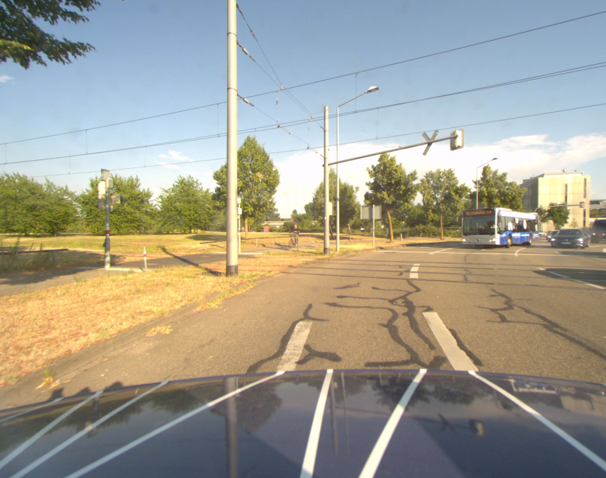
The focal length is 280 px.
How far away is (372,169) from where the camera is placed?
90.1 feet

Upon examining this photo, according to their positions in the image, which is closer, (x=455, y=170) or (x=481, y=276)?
(x=481, y=276)

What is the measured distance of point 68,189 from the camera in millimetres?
43251

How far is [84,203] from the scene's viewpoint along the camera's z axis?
4291cm

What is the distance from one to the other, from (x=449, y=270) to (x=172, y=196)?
4372 cm

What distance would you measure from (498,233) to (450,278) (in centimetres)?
1320

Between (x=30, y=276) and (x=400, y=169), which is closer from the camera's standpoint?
(x=30, y=276)

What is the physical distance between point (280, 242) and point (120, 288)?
2048cm

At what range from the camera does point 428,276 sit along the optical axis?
9.19 metres

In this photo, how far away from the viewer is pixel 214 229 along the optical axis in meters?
49.9

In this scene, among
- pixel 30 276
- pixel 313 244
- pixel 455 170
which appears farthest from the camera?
pixel 455 170

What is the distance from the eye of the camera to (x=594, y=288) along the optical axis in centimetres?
660

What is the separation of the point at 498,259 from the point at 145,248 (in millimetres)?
25379

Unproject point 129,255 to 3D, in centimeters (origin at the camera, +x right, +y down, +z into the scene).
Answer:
(-1109, 104, 1920)

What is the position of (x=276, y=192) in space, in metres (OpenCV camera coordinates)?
(-2.19, -4.16, 24.98)

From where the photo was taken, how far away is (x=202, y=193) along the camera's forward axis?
157 feet

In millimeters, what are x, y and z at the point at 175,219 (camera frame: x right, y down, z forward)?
(-20062, -3171, 46322)

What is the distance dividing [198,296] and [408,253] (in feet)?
47.5

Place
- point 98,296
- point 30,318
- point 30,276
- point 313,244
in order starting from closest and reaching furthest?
point 30,318 < point 98,296 < point 30,276 < point 313,244

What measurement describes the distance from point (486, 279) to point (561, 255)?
10.9 m

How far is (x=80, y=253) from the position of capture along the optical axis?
812 inches

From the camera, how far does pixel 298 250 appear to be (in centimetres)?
2024

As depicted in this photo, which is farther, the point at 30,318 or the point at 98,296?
the point at 98,296
